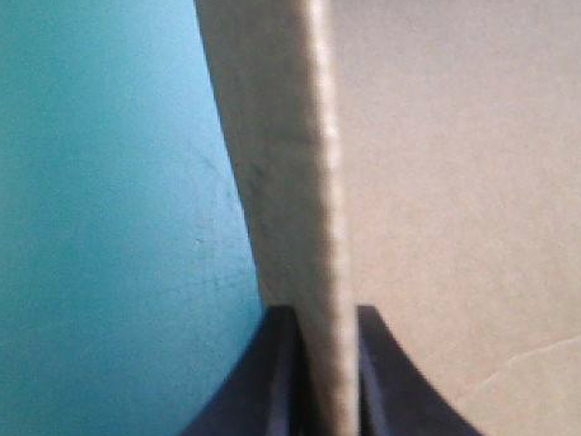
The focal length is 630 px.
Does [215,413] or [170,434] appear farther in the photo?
[170,434]

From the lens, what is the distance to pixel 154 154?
403 mm

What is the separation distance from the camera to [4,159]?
394mm

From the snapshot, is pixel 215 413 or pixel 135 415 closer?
pixel 215 413

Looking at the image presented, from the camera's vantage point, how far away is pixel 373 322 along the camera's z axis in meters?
0.109

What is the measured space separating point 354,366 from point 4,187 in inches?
13.59

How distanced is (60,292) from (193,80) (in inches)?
6.29

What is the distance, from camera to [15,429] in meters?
0.343

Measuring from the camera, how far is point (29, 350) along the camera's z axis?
14.04 inches

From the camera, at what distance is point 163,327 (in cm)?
36.7

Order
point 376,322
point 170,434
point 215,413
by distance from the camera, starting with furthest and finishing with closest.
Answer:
point 170,434
point 376,322
point 215,413

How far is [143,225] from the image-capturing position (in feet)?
1.266

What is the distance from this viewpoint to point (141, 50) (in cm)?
42.8

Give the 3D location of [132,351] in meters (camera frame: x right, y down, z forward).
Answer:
(-0.088, 0.074, 0.361)

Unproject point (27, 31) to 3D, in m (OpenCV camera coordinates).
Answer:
(-0.175, -0.125, 0.426)

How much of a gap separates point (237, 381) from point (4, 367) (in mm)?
305

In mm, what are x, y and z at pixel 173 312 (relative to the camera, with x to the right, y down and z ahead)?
(-67, 54, 370)

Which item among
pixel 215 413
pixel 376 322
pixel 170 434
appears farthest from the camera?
pixel 170 434

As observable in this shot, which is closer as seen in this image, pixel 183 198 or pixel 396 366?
pixel 396 366

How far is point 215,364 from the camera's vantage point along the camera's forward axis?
36.2 centimetres

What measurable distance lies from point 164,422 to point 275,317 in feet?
0.864

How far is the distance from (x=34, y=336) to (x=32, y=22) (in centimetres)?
21.1

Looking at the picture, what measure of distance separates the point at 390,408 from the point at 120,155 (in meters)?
0.347
